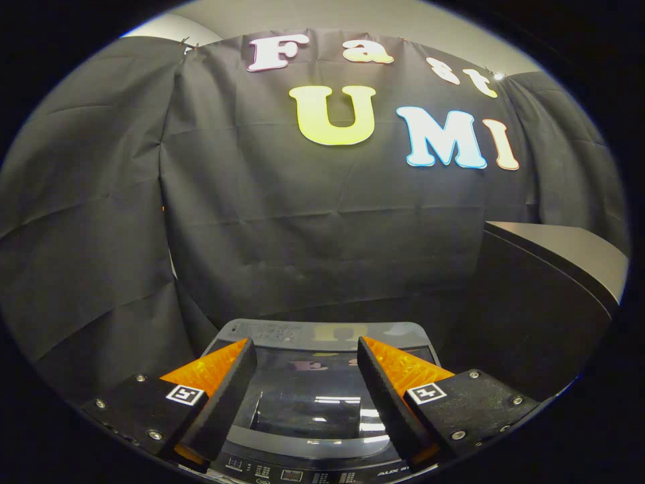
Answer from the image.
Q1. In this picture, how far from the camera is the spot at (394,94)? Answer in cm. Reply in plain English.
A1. The z-distance from the camera to the spot at (394,94) is 66.3cm.

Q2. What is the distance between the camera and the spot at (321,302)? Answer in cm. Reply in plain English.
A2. Relative to the camera, the spot at (321,302) sits at a depth of 82.9cm.

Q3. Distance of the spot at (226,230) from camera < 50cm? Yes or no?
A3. No

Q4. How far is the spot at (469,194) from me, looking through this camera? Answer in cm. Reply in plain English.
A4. Relative to the camera, the spot at (469,194) sits at a depth of 72.5cm.

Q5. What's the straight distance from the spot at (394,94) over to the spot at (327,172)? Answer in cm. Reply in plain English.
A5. distance from the spot at (394,94) to the spot at (327,172) is roughly 50.4cm

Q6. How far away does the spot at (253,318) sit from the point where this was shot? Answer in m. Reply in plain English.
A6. In camera coordinates, the spot at (253,318) has a depth of 0.792m.

